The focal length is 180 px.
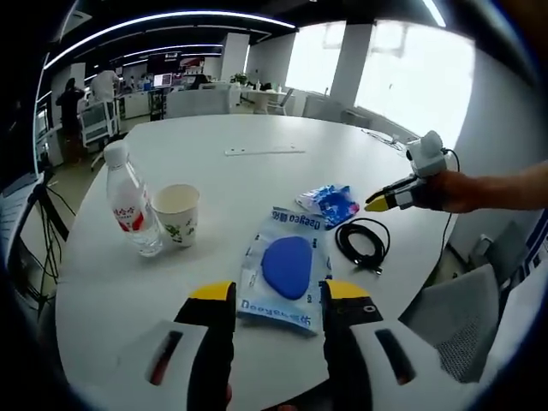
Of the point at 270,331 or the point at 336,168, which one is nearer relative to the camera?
the point at 270,331

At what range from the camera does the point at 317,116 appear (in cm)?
215.6

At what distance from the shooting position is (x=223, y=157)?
50.4cm

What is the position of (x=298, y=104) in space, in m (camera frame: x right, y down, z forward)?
(0.432, -2.280, 3.651)

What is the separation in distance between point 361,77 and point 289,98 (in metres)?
1.73

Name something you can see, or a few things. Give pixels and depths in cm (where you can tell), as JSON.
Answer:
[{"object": "coiled black cable", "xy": [364, 241]}, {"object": "thin white strip", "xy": [264, 151], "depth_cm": 58.2}, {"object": "paper cup", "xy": [177, 214], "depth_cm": 20.4}, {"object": "grey chair", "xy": [462, 317]}, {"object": "blue tissue pack", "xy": [330, 204], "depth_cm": 38.7}, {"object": "water bottle", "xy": [130, 201]}]

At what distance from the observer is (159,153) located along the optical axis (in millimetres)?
475

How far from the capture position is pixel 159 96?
318.0 centimetres

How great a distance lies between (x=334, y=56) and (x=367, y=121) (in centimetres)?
169.1

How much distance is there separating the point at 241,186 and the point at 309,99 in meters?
2.21

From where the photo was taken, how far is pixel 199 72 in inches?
181.38

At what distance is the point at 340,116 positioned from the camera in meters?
2.03

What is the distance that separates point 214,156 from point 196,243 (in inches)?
12.85

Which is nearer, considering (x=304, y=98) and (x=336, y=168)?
(x=336, y=168)

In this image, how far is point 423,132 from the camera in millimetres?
1664

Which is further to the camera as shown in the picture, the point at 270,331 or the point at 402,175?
the point at 402,175

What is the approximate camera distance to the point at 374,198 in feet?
1.07

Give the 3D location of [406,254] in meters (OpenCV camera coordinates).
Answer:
(0.282, 0.112, 0.318)
